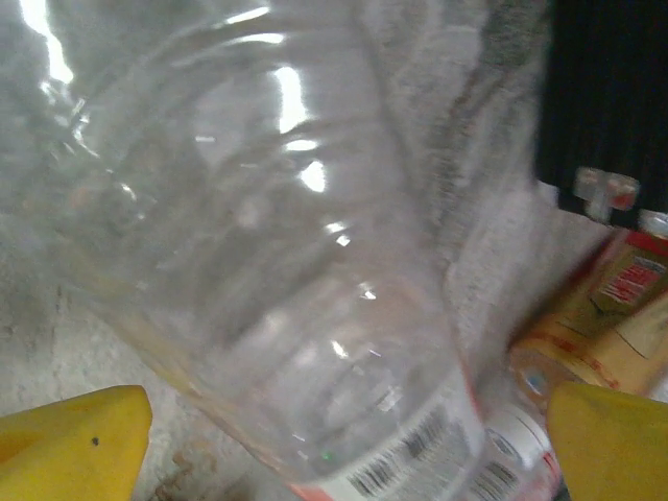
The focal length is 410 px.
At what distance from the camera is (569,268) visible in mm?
259

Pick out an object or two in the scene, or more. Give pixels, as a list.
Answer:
- barcode label (401, 453)

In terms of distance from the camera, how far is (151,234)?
10.8 centimetres

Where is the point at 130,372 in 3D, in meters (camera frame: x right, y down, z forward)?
(-0.061, 0.035, 0.119)

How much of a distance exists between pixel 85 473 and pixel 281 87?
0.098 meters

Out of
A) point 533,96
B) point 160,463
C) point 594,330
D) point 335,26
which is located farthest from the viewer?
point 594,330

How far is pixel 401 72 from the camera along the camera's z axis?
134 millimetres

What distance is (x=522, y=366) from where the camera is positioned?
238 mm

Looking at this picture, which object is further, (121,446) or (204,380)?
(204,380)

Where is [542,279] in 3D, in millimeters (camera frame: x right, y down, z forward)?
(121, 17, 243)

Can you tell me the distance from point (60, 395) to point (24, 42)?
8.7 cm

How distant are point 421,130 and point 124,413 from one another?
0.408ft

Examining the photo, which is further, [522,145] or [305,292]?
[522,145]

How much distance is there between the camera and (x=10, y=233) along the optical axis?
91mm

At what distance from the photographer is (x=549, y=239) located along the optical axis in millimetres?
230

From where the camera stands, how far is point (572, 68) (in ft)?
0.527

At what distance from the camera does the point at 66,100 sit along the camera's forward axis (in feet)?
0.288

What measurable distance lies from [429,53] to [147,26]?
88 mm
